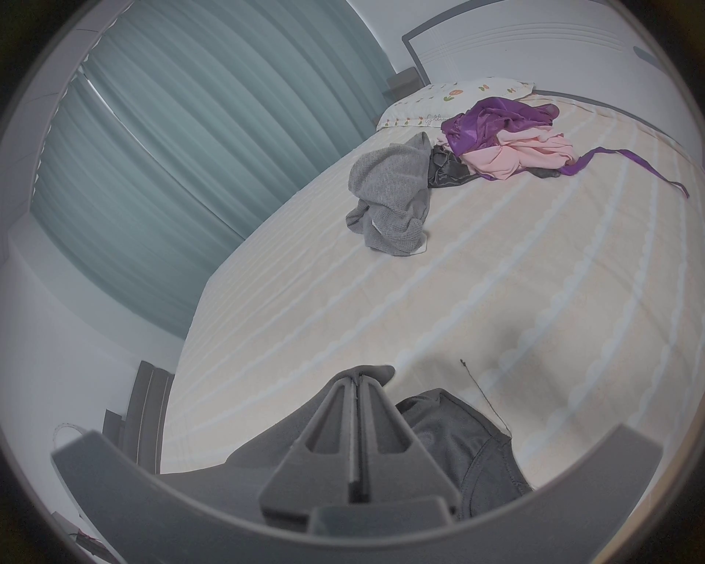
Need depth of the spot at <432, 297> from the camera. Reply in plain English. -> From the lens, the spot at <432, 297> is about 23.2 centimeters away.
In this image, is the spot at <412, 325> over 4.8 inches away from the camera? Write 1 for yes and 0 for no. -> 1
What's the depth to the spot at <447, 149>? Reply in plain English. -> Along the camera's viewing axis, the spot at <447, 149> is 32.2 centimeters out.
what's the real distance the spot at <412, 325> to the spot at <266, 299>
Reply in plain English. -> Between the spot at <412, 325> and the spot at <266, 299>, the distance is 38.7 centimeters.
